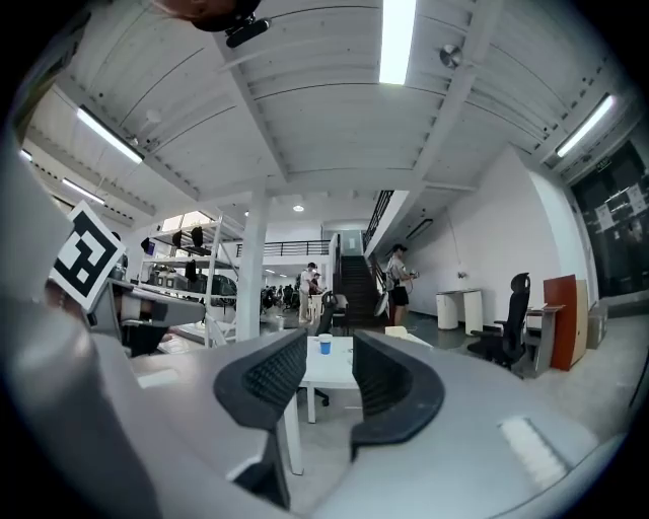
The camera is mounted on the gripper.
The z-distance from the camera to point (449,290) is 9 feet.
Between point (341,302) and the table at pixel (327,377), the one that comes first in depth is the table at pixel (327,377).
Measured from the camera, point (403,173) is 7 feet away.
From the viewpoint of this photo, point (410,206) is 8 feet away.
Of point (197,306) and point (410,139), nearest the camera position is point (197,306).
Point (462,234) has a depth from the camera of 8 feet.
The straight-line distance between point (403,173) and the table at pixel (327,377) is 8 feet.
